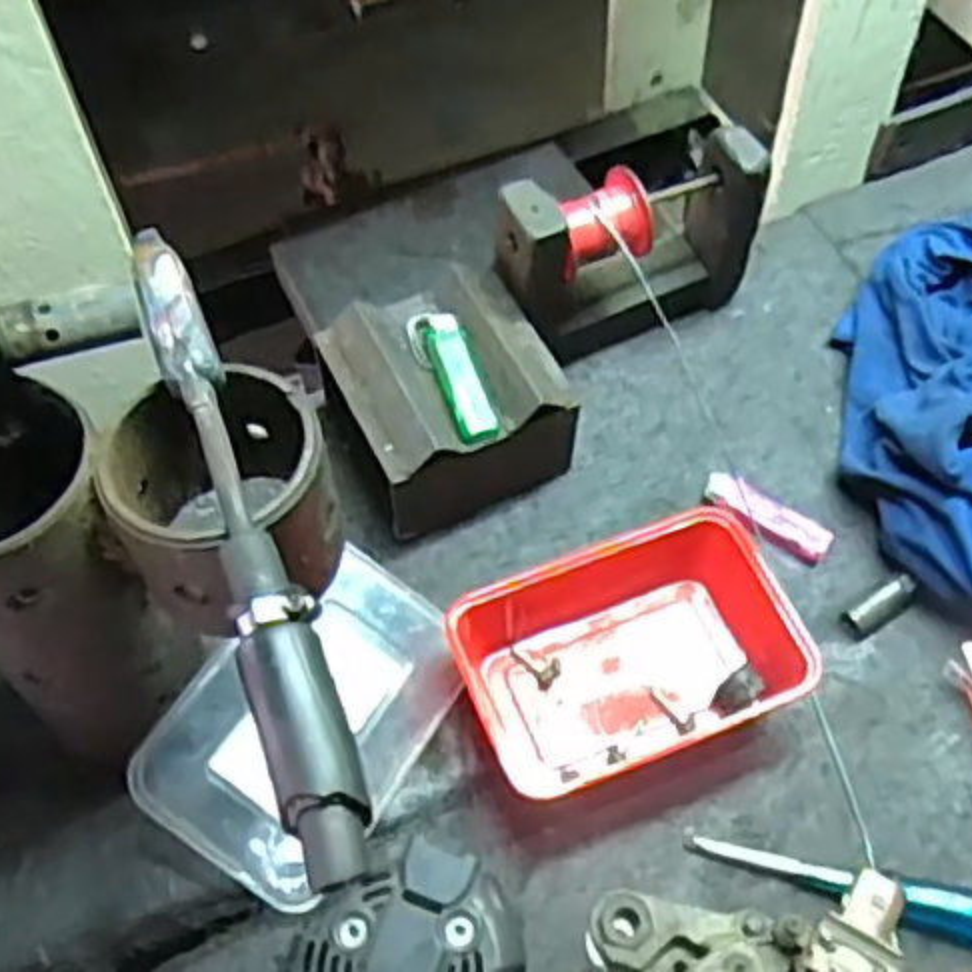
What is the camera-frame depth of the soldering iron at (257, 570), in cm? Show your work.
Edge pixels: (159, 235), (338, 889)
Physical size parallel to the image plane ≈ 24.8 cm
Apparent size = √((338 − 159)² + (889 − 235)²) = 678 px
Focal length ≈ 1120 px
Distance from the camera = focal length × physical size ÷ apparent size = 1120 × 24.8 ÷ 678 = 41.0 cm
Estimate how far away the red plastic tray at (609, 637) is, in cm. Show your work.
Edge pixels: (474, 711), (785, 591)
Physical size parallel to the image plane ≈ 18.1 cm
Apparent size = √((785 − 474)² + (711 − 591)²) = 333 px
Distance from the camera = focal length × physical size ÷ apparent size = 1120 × 18.1 ÷ 333 = 60.9 cm
